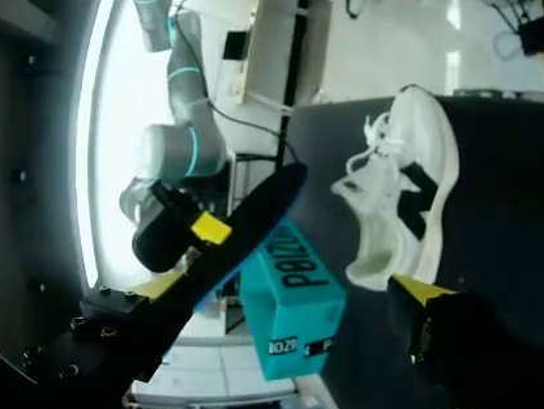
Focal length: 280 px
* **the shoe at column 406, row 188 depth from viewpoint:** 31cm
* **the spot at column 390, row 254 z distance from camera:** 36cm
* **distance from the spot at column 59, row 148 to the shoe at column 406, row 188:** 341cm
* **3D distance between the spot at column 244, row 38 and the spot at column 307, row 220:** 251cm
* **the spot at column 110, row 166 compared to the spot at column 307, row 220, nearer:** the spot at column 307, row 220
* **camera-to-spot at column 59, row 148 distance:** 242cm
* **the spot at column 459, row 143 depth from viewpoint:** 30cm
